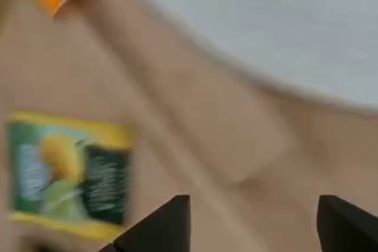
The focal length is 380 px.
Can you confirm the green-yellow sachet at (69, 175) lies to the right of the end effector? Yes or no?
no
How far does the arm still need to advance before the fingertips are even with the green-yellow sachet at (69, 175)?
To be level with the green-yellow sachet at (69, 175), the gripper must still advance 9.4 cm.
